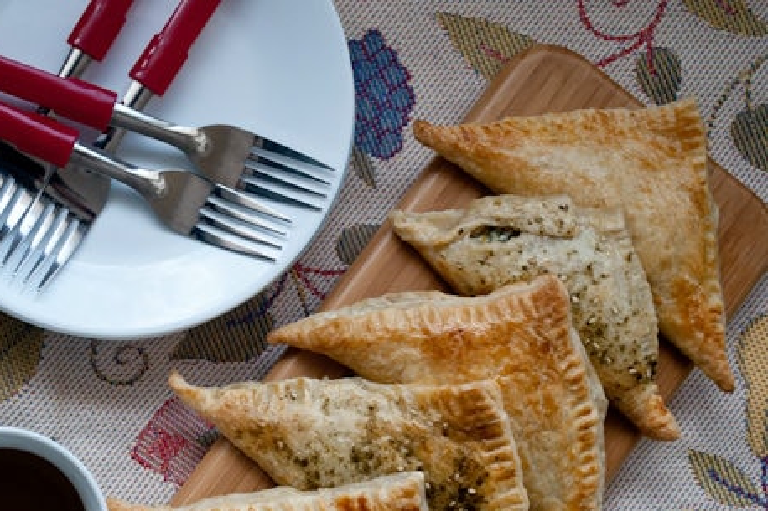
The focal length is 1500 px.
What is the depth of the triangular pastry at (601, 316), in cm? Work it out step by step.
Edges: (392, 212), (680, 430)
True size: about 15.6 cm
Apparent size = sqrt((680 - 392)^2 + (430 - 212)^2) = 361 px
Distance = focal length * true size / apparent size = 1500 * 15.6 / 361 = 64.8 cm
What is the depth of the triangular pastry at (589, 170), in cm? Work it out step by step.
Edges: (414, 123), (735, 387)
True size: about 18.2 cm
Apparent size = sqrt((735 - 414)^2 + (387 - 123)^2) = 416 px
Distance = focal length * true size / apparent size = 1500 * 18.2 / 416 = 65.6 cm
